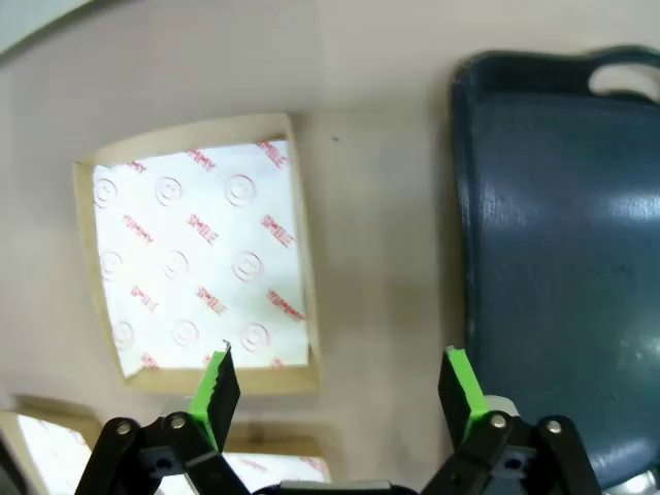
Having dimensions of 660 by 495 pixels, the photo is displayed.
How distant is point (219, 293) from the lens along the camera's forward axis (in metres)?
0.22

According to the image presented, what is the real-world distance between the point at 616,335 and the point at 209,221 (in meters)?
0.29

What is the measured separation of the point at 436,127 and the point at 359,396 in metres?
0.17

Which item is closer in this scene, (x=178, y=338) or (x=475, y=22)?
(x=475, y=22)

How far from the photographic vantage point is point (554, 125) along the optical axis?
18.6 centimetres

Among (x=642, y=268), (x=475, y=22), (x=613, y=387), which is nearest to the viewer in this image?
(x=475, y=22)

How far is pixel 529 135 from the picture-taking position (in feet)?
0.62

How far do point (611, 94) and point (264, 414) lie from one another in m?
0.31

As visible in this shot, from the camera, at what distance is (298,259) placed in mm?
212

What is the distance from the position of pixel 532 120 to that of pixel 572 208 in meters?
0.06

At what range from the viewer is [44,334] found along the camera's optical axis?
9.22 inches

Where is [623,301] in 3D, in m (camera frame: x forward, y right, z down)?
(0.206, 0.206, 0.032)

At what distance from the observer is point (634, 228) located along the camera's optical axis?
195 mm

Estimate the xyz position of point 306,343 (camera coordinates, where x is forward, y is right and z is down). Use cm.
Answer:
(22.4, -1.5, 5.4)

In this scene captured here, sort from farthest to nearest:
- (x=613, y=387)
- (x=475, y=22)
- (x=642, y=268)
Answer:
(x=613, y=387)
(x=642, y=268)
(x=475, y=22)

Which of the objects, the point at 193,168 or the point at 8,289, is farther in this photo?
the point at 8,289

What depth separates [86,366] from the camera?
23.8 centimetres

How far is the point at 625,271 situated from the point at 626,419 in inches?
5.67

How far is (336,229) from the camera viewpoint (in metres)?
0.21

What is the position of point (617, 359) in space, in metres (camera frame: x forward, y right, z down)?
(0.215, 0.215, 0.078)

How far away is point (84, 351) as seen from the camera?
235 millimetres

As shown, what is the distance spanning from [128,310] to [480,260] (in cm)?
22.2

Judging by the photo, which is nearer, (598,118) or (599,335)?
(598,118)
